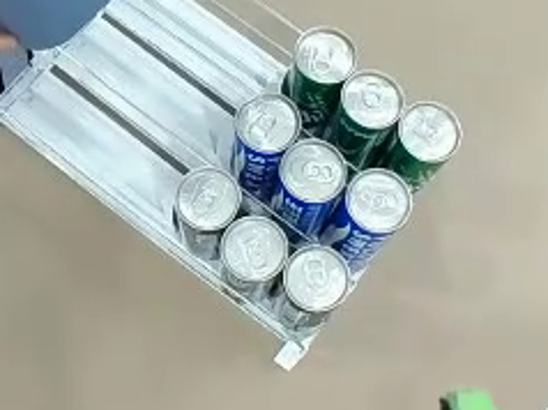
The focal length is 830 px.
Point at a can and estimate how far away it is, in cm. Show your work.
Position in the image: (311, 176)
Endpoints: (279, 170), (334, 200)
Span in the image = √((334 − 279)² + (200 − 170)²) = 63 px
Actual span ≈ 4.7 cm
Distance from the camera = focal length × actual span ÷ span in the image = 830 × 4.7 ÷ 63 = 61.9 cm
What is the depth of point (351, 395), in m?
0.712
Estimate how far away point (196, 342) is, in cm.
72.5
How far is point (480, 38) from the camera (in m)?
0.830
